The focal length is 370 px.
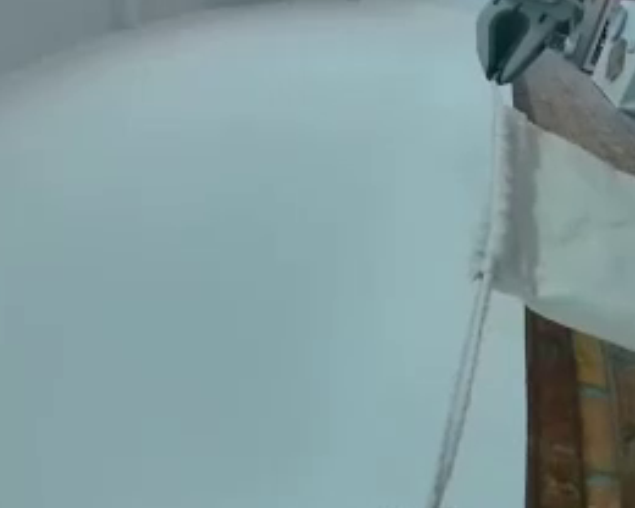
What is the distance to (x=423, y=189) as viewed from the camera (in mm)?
446

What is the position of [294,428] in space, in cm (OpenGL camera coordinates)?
(-1.8, -10.7, -21.5)

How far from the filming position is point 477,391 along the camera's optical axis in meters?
0.230

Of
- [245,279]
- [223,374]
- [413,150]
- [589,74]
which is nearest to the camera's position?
[223,374]

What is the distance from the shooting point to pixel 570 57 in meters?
2.646

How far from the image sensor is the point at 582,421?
0.337 m

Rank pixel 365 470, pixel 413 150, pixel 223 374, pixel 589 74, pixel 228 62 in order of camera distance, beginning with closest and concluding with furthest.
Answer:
pixel 365 470 < pixel 223 374 < pixel 413 150 < pixel 228 62 < pixel 589 74

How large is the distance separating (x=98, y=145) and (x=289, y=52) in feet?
2.125

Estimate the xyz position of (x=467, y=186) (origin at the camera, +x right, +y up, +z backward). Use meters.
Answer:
(0.190, 0.093, -0.457)

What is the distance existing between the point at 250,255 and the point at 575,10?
472 millimetres

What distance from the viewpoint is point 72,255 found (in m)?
0.350

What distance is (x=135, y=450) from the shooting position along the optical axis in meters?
0.204

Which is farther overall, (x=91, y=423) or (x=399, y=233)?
(x=399, y=233)

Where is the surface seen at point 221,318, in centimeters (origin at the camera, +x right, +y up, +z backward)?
(-7.5, -4.8, -28.5)

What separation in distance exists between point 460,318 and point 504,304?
5.3 centimetres

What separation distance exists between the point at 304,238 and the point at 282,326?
0.363 ft

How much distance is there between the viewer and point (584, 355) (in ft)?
1.358

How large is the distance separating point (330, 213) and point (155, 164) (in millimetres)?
253

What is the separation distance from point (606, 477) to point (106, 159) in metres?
0.762

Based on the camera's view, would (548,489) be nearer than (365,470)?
No

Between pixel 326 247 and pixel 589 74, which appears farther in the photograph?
pixel 589 74

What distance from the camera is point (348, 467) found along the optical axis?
0.633 feet

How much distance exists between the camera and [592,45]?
2.211m
